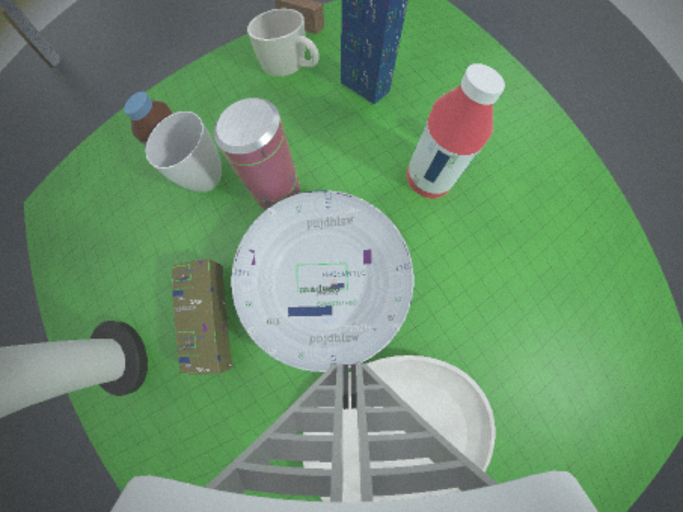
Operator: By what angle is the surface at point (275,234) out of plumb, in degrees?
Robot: 46
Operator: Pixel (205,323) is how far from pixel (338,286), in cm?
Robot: 14
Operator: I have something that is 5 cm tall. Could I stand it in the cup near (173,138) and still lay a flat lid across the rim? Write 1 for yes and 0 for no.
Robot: 1
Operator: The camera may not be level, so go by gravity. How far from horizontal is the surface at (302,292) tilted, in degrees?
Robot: 0
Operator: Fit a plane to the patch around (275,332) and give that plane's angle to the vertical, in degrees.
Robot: 45
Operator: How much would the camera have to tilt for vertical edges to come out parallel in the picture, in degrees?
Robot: 78
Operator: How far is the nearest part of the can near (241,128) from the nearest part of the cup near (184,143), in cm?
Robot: 4
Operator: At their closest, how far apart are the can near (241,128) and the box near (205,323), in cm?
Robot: 8
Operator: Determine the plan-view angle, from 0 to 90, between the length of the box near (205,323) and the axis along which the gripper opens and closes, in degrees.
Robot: 82
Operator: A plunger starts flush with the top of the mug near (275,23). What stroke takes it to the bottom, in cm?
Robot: 7
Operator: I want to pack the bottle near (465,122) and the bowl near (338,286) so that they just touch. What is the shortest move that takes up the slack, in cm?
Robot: 6
